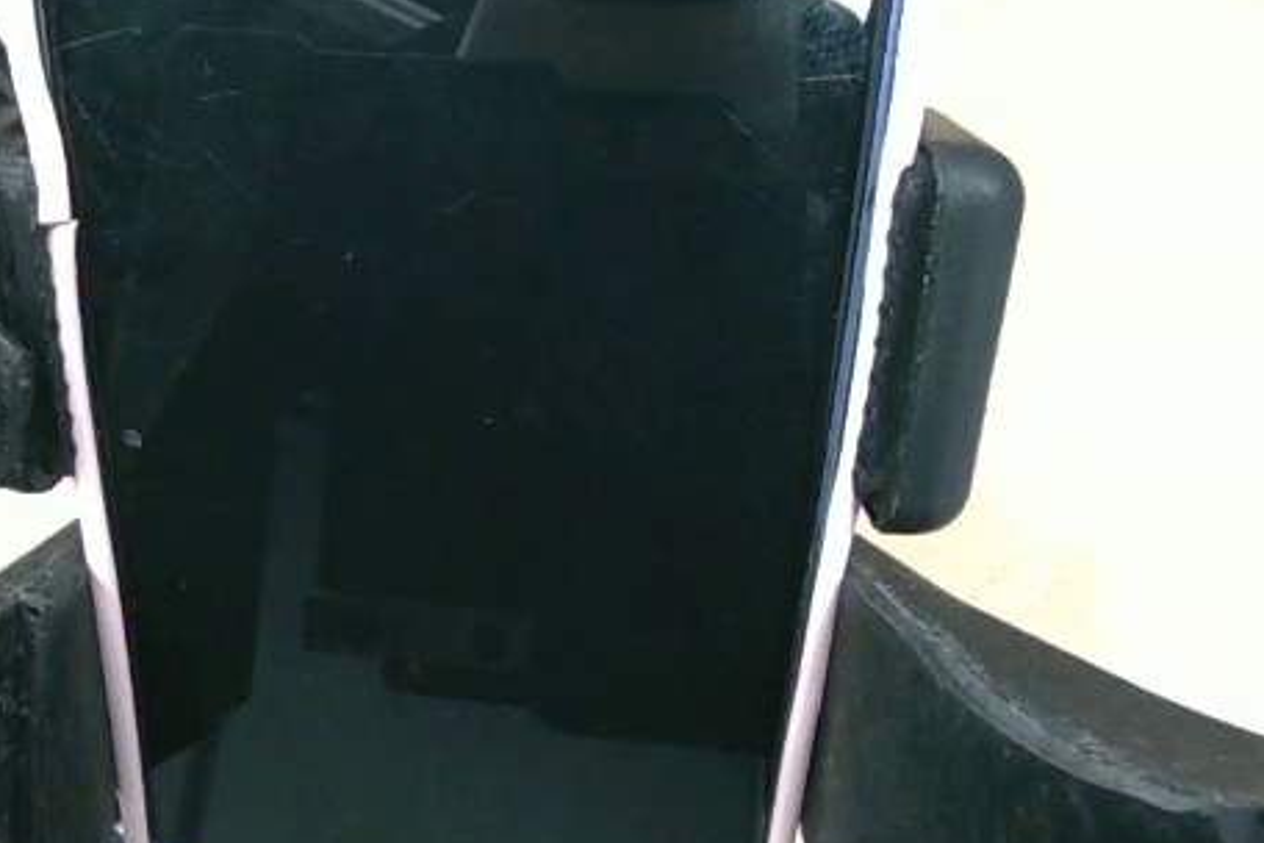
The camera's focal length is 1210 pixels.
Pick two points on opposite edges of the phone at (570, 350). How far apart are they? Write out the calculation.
Real size ≈ 7.1 cm
Edge pixels: (70, 350), (855, 350)
Size in pixels = 855 - 70 = 785 px
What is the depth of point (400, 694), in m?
0.12
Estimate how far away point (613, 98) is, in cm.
10.2
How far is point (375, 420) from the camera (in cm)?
11.3
